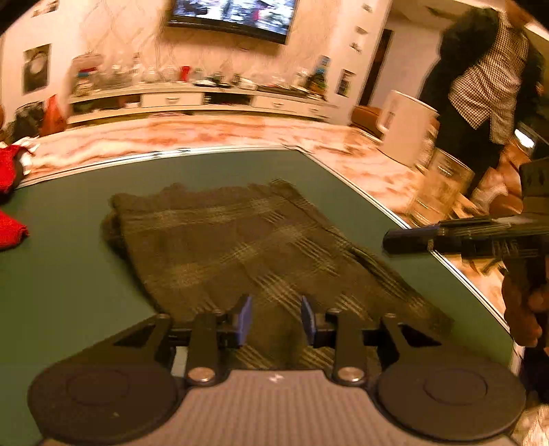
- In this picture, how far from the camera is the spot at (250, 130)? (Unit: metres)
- 0.609 metres
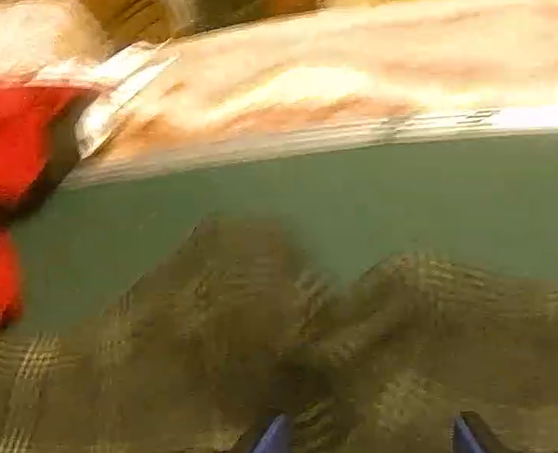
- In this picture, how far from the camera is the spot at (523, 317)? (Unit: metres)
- 0.183 metres
